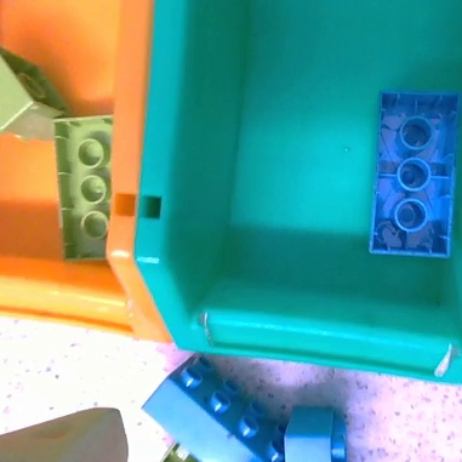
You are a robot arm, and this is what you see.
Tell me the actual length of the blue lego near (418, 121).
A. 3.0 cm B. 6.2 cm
B. 6.2 cm
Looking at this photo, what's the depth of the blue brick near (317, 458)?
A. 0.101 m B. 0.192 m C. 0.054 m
B. 0.192 m
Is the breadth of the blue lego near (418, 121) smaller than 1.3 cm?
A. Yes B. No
B. No
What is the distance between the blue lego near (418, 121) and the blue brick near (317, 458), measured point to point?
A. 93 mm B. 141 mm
B. 141 mm
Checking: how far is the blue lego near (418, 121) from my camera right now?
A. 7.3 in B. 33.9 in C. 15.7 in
A. 7.3 in
